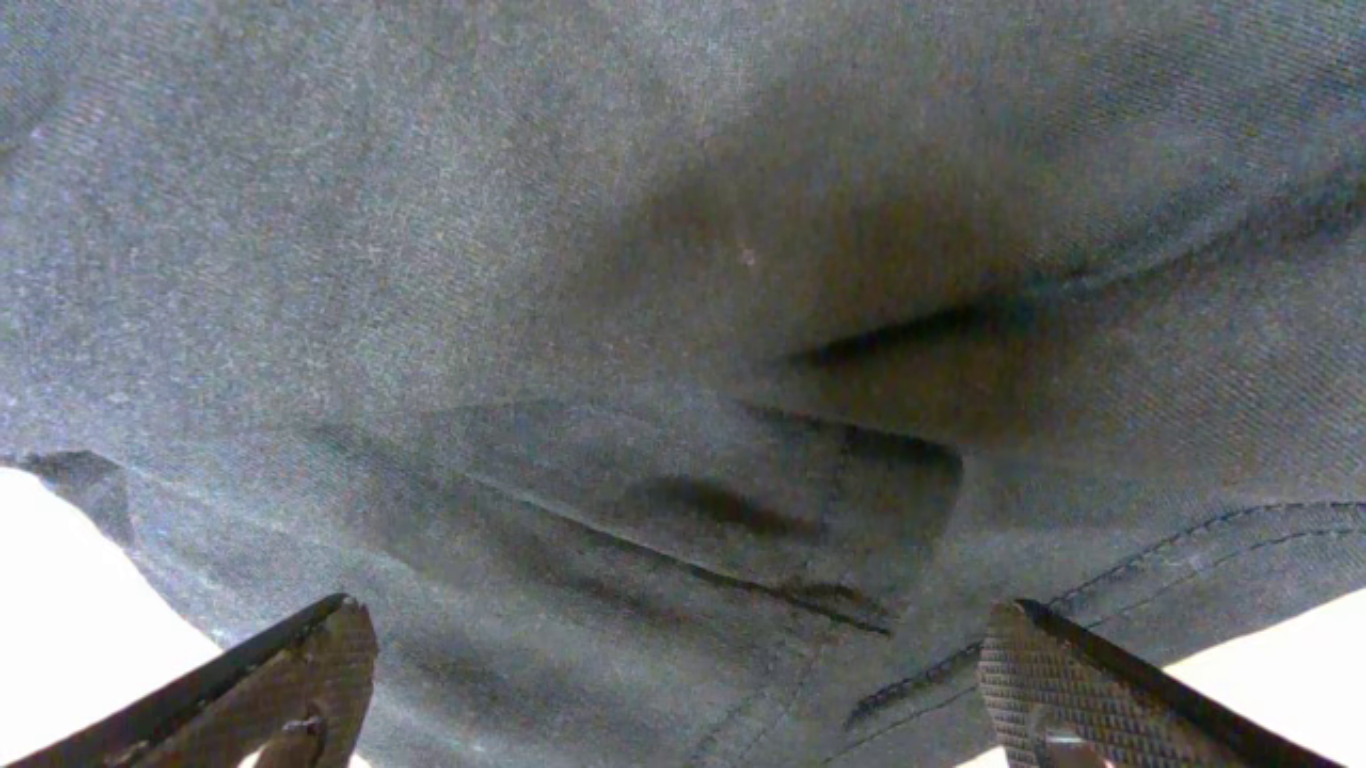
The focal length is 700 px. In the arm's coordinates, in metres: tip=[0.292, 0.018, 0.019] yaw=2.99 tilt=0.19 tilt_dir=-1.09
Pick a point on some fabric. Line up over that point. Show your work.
Fabric: pixel (765, 440)
Where the gripper would land: (692, 549)
Gap right in the image ≈ 0.012 m
Gap up in the image ≈ 0.021 m
Image right, in the arm's axes = (cos(yaw), sin(yaw)) = (cos(2.99), sin(2.99)) = (-0.989, 0.151)
Image up, in the arm's axes = (-sin(yaw), cos(yaw)) = (-0.151, -0.989)
Move = gap right × image right + gap up × image up = 0.012 × (-0.989, 0.151) + 0.021 × (-0.151, -0.989) = (-0.015, -0.019) m
New position = tip + move = (0.292, 0.018) + (-0.015, -0.019) = (0.277, -0.001) m
Distance to move = √((-0.015)² + (-0.019)²) = 0.024 m
Already lined up (within 0.02 m)? 0.024 ≥ 0.02, so no
